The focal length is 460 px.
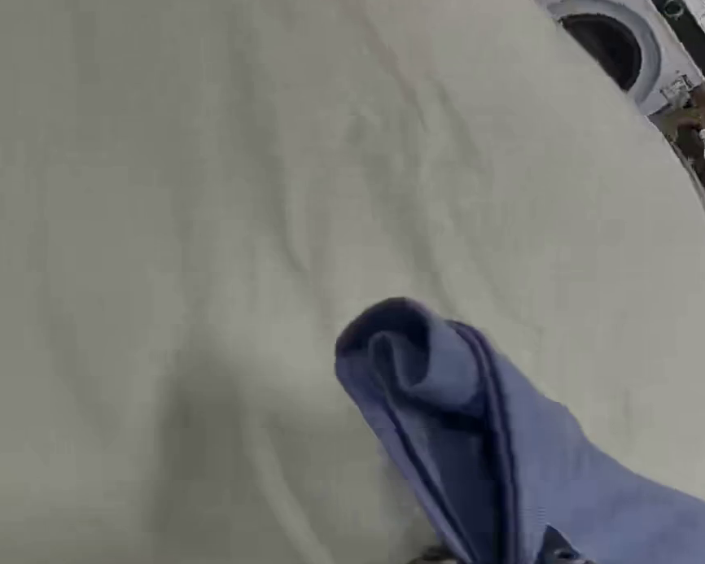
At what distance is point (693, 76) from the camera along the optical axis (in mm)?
1108

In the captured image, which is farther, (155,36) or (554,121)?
(554,121)

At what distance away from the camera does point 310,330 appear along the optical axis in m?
0.200

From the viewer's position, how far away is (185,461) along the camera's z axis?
148 mm

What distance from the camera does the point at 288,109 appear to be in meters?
0.255

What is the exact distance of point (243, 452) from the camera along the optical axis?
16.0 centimetres

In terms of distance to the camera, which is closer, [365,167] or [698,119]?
[365,167]

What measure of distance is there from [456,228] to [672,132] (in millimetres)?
1552

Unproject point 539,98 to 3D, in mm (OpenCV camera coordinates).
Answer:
(214, -230, 507)

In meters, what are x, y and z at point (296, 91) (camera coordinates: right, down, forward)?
(-0.038, -0.112, 0.266)

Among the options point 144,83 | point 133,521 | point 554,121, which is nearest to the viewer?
point 133,521

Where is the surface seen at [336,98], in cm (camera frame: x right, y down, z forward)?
(-1.5, -11.4, 28.3)

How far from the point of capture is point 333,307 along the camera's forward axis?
21.1cm

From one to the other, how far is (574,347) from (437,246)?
0.128 meters

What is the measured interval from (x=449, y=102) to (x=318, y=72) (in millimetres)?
130

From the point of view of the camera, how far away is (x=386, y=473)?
0.602 feet

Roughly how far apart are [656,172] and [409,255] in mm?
745

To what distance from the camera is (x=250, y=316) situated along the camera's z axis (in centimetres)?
18.9

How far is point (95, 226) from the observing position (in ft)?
0.557

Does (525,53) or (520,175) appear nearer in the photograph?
(520,175)

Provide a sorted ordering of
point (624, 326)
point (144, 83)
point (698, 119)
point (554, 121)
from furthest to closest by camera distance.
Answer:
point (698, 119), point (554, 121), point (624, 326), point (144, 83)

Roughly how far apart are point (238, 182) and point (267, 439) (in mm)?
116
